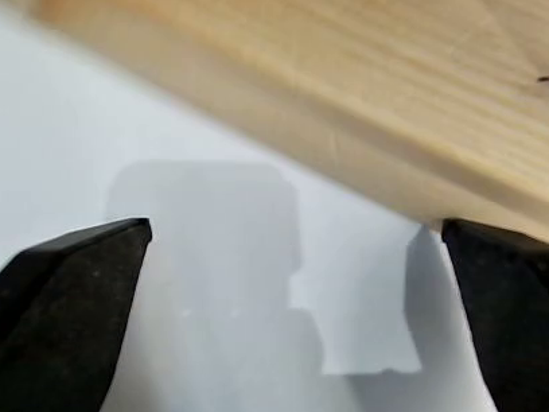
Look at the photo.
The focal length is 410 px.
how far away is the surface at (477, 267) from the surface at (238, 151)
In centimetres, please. 7 centimeters.
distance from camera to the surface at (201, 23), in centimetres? 11 centimeters.
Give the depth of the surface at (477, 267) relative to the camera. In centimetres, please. 8 centimeters.
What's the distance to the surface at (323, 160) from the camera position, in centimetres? 11 centimeters.
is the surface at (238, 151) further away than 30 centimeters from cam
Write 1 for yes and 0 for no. 0
